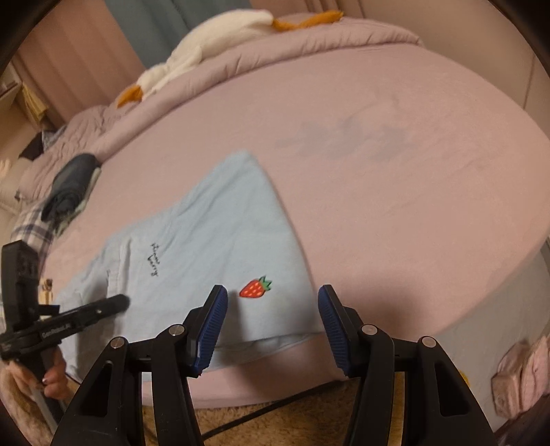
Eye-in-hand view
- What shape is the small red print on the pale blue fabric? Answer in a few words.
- A strawberry shape
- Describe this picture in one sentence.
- A black gripper is positioned over a pale blue piece of clothing lying partly folded on a pink bed, with a hand holding another black device at the left.
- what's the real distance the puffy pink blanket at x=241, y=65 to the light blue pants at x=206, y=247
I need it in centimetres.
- 55.5cm.
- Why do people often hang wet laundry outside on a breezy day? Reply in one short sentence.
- Moving air carries moisture away, so the laundry dries faster.
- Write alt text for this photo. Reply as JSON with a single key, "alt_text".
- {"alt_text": "Black gripper jaws beside a light blue garment with a strawberry print on a pink bed"}
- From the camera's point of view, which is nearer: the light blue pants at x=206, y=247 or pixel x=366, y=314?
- Pixel x=366, y=314.
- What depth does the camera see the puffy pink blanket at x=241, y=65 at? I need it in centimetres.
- 44.8cm.
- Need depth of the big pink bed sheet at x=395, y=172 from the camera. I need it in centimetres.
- 17.2cm.
